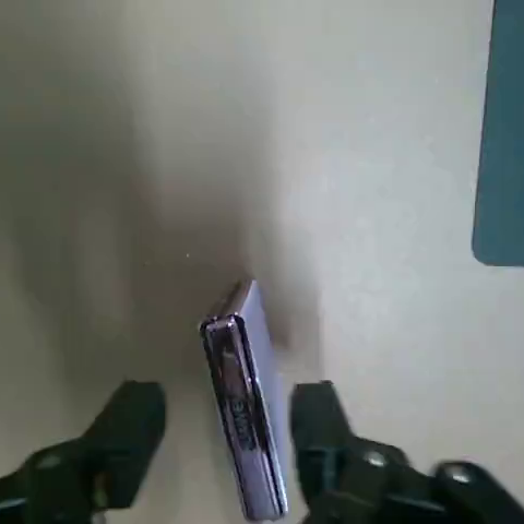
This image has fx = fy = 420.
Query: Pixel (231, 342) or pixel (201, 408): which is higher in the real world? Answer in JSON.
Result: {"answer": "pixel (231, 342)"}
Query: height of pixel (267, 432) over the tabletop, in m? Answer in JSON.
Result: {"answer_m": 0.086}
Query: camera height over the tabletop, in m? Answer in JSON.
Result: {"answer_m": 0.219}
